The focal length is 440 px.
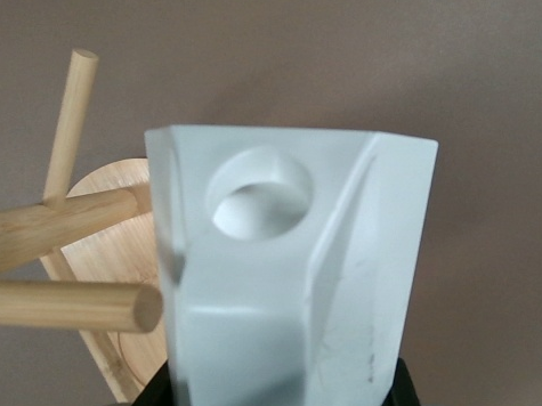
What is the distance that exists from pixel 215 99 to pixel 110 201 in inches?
4.63

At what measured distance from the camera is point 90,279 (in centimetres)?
36.6

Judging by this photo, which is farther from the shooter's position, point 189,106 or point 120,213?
point 189,106

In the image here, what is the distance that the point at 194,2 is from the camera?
14.01 inches

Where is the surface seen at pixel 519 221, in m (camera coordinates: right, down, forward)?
(0.224, 0.017, 0.379)

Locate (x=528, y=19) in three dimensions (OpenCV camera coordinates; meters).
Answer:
(0.220, -0.157, 0.365)

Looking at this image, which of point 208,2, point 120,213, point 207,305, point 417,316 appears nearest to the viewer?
point 207,305

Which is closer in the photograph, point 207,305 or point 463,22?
point 207,305

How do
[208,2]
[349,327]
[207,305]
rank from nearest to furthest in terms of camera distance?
[207,305] < [349,327] < [208,2]

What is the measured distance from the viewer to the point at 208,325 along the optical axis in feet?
0.301

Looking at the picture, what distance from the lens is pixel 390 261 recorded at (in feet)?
0.378

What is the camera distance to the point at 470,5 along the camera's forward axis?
0.362 meters

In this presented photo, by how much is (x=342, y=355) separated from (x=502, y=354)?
1.155 feet

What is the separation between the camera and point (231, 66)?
0.361 m

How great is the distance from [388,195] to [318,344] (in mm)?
41

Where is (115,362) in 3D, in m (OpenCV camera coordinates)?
(-0.069, 0.071, 0.199)

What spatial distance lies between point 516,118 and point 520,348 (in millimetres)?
213

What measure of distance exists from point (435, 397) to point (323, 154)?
0.372 meters

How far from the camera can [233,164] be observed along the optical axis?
0.105 meters

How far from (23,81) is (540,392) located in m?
0.525

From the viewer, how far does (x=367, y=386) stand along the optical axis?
12.2cm

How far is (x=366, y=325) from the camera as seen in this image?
0.116 meters
